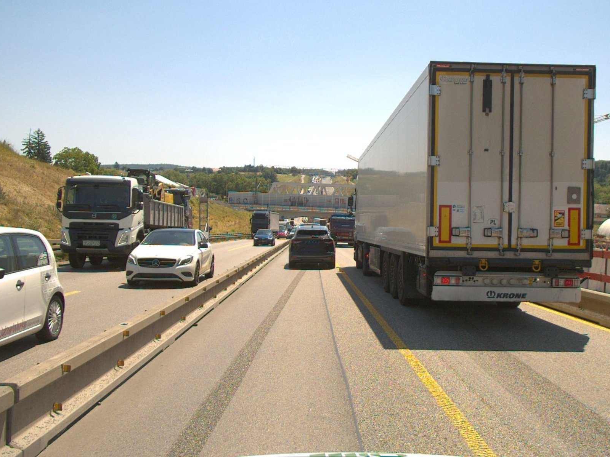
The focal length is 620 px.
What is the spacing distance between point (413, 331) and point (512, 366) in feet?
7.59

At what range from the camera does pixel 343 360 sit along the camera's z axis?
7.14 m

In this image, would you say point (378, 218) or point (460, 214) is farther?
point (378, 218)

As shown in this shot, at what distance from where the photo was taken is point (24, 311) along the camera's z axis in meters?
7.26

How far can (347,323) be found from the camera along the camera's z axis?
32.3ft

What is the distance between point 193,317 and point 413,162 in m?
4.68

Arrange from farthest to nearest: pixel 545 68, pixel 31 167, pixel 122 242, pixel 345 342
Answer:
pixel 31 167 > pixel 122 242 > pixel 545 68 > pixel 345 342

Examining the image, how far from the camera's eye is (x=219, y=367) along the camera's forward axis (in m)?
6.87

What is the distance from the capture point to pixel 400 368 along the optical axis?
672 centimetres

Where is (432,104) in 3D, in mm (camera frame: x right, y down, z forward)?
(1940, -1800, 9307)

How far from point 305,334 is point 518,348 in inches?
115

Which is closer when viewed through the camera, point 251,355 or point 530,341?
point 251,355

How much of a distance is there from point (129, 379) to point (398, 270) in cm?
863

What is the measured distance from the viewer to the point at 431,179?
9.49 m

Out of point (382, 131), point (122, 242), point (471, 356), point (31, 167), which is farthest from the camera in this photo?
point (31, 167)

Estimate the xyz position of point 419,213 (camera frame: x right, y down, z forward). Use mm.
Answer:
(1951, -237, 10439)

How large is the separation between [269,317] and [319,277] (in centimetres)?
880

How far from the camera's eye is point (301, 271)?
21.4m

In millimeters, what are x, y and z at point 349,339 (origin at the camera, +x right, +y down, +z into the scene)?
(609, 1450, 8397)

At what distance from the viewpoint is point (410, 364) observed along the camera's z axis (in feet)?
22.6

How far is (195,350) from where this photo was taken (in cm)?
772

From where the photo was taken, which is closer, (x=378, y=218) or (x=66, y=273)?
(x=66, y=273)

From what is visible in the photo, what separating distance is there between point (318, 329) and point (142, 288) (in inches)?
283
